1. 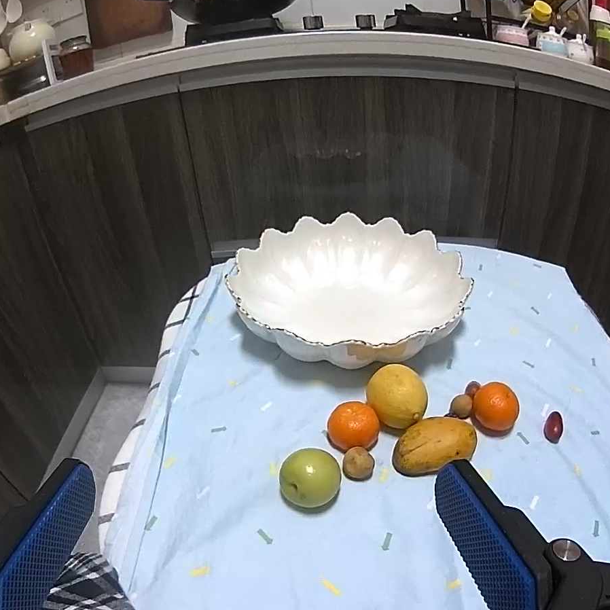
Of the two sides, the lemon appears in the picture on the right.
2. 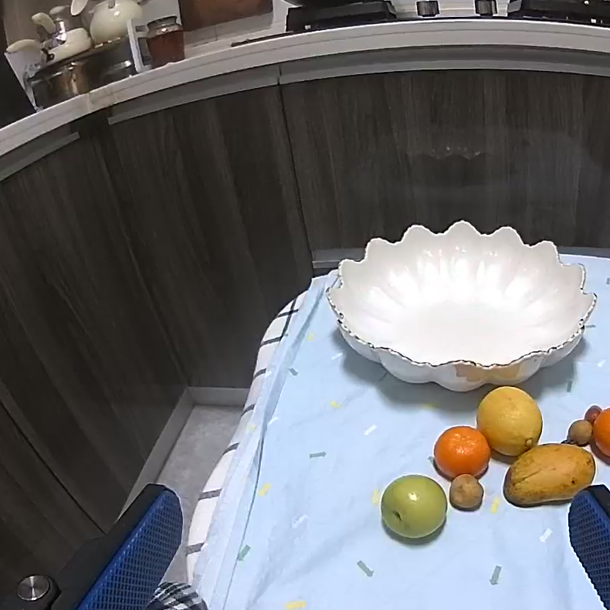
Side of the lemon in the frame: right.
